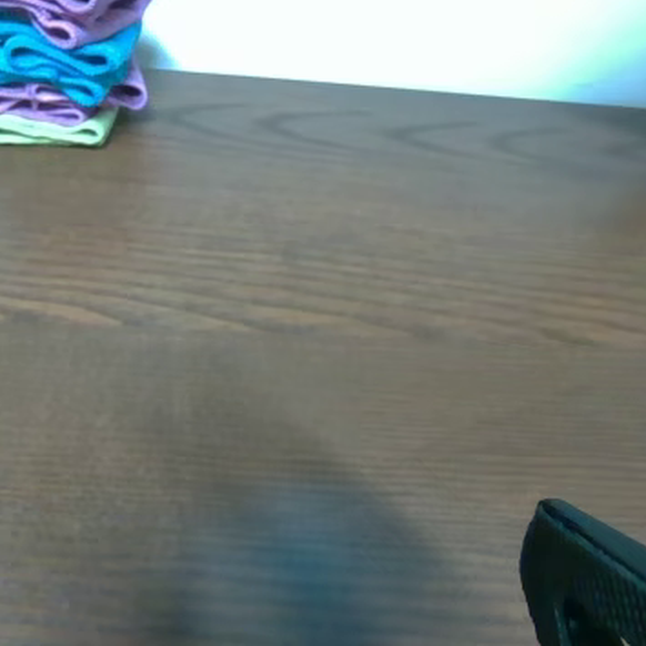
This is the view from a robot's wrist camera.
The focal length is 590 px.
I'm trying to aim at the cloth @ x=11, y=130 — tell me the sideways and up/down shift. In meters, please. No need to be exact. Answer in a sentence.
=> The gripper is lined up with the cloth @ x=11, y=130 once it moves 0.18 m left and 0.01 m up.
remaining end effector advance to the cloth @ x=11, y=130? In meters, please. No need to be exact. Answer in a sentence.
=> To be level with the cloth @ x=11, y=130, the gripper must still advance 0.38 m.
